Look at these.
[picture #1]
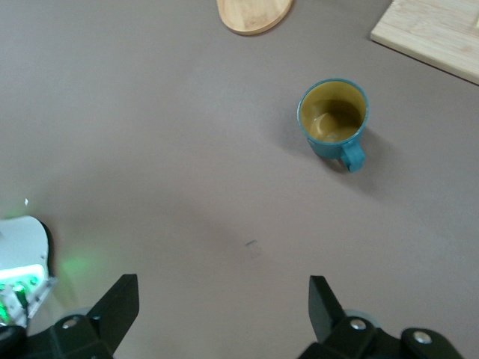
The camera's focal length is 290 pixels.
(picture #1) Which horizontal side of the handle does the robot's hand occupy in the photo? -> left
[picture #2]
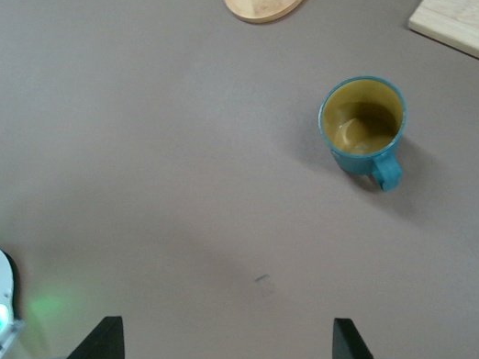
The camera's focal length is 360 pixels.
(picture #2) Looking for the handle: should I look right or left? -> right
